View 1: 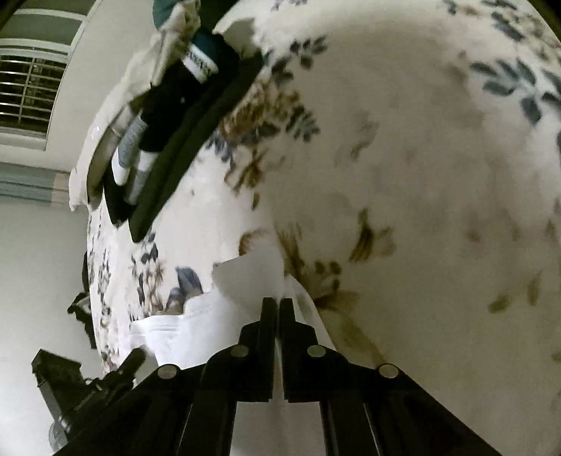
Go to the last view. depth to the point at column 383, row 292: 12.4cm
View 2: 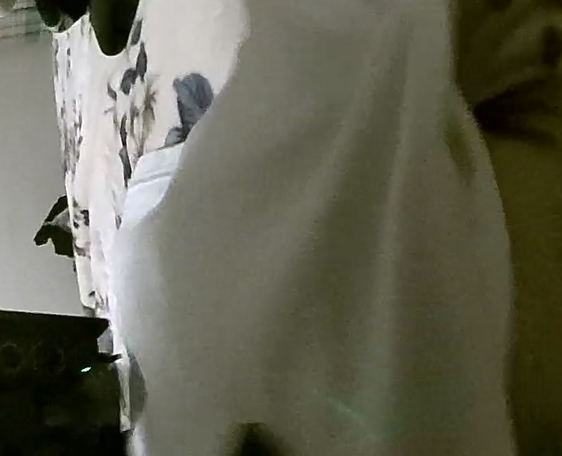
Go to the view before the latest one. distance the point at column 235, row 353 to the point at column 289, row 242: 10.8cm
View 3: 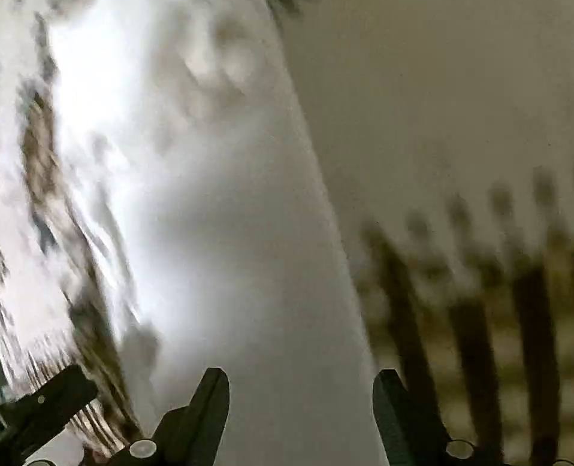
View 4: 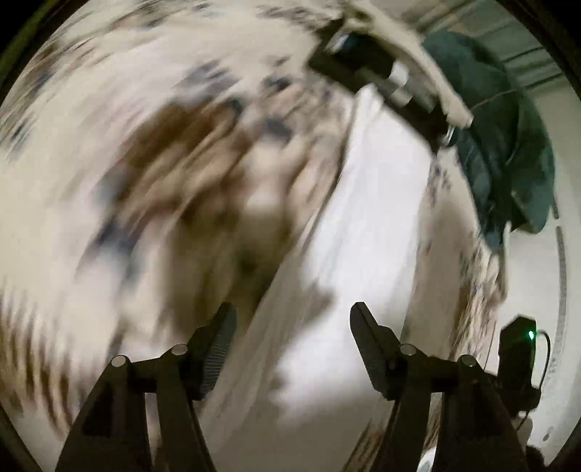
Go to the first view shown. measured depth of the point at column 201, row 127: 26.3cm
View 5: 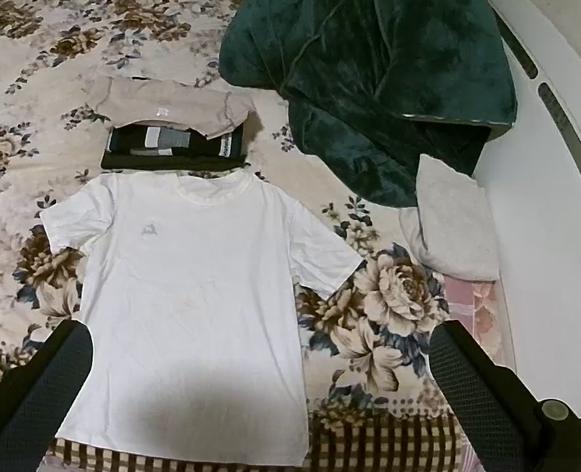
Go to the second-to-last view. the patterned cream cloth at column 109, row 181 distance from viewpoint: 13.4cm
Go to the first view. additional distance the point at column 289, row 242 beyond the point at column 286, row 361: 10.0cm
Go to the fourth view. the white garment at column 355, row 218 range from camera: 22.6cm
